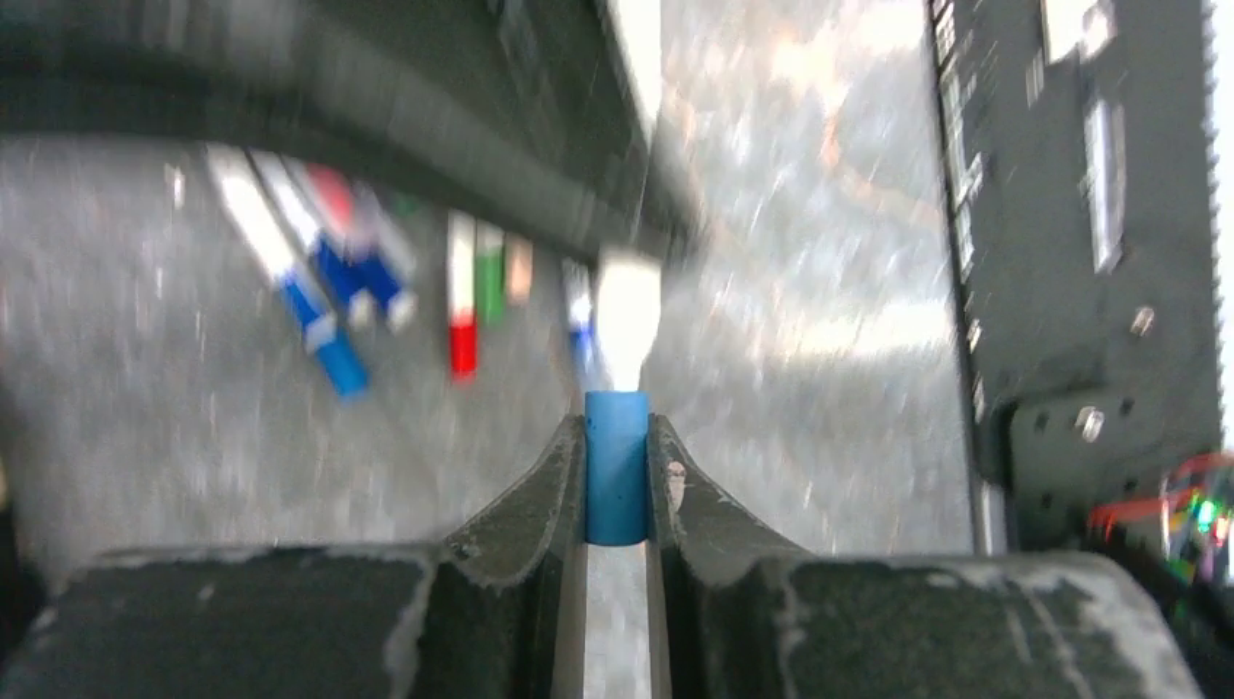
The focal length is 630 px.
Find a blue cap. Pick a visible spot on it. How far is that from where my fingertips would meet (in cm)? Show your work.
Where the fingertips would meet: at (618, 430), depth ≈ 14.9 cm
Blue cap: at (336, 356), depth ≈ 29.2 cm
Forward = object depth - fingertip depth = 29.2 - 14.9 = 14.3 cm
Right of the fingertips ≈ -13.3 cm
Down from the fingertips ≈ -1.6 cm
Distance = √(forward² + right² + down²) = √(14.3² + (-13.3)² + (-1.6)²) = 19.6 cm
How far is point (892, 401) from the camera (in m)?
0.305
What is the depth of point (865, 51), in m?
0.279
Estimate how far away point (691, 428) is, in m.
0.308
